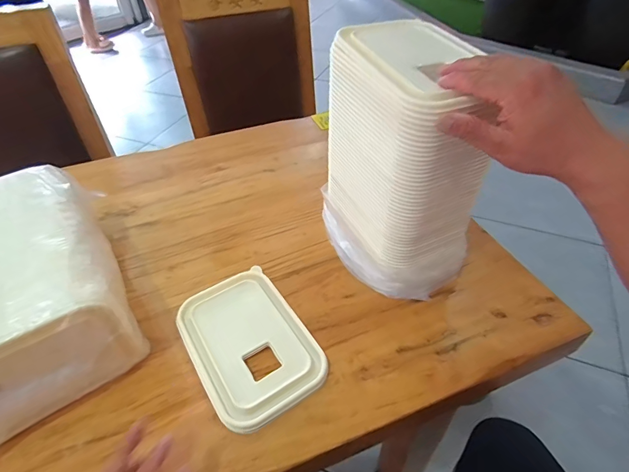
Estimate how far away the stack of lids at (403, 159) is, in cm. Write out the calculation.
Opposite edges: (415, 18), (398, 298)
True span ≈ 36.3 cm
Apparent span = √((415 - 398)² + (298 - 18)²) = 281 px
Focal length ≈ 380 px
Distance = focal length × true span / apparent span = 380 × 36.3 / 281 = 49.1 cm
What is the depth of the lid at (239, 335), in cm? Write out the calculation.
Opposite edges: (207, 288), (288, 409)
True span ≈ 18.1 cm
Apparent span = √((288 - 207)² + (409 - 288)²) = 146 px
Distance = focal length × true span / apparent span = 380 × 18.1 / 146 = 47.1 cm
